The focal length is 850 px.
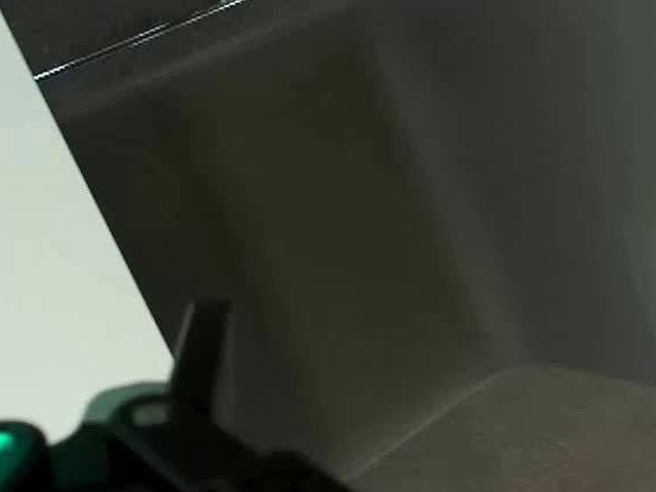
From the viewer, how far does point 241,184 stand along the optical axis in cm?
93.5

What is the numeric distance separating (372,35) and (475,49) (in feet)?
0.425

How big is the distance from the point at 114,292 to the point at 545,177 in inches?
21.02

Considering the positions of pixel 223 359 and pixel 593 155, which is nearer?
pixel 223 359

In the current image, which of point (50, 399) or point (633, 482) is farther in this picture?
point (633, 482)

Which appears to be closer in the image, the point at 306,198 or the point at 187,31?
the point at 306,198

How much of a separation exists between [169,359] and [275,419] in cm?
49.8

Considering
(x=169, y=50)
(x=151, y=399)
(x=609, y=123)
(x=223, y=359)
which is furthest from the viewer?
(x=169, y=50)

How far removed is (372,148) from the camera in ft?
3.234

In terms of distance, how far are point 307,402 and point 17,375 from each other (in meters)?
0.558

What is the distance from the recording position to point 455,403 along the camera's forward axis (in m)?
1.084

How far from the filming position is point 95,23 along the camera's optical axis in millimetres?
1222

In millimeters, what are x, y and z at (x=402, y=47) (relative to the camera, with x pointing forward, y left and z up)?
(959, -83, 223)

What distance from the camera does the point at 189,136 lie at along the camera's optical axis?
90.7cm

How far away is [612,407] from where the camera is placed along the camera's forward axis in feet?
6.223

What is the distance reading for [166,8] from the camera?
1.248m

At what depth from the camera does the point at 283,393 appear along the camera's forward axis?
3.273 feet

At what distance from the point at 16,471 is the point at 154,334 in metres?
0.419

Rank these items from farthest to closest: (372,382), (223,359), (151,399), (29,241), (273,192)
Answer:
(372,382) → (273,192) → (29,241) → (223,359) → (151,399)

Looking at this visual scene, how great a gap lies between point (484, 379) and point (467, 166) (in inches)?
11.19

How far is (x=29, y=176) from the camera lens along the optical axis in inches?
18.37

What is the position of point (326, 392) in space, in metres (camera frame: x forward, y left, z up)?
(1.018, 0.003, -0.176)

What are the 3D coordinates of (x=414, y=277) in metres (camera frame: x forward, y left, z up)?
(1.034, -0.104, -0.039)
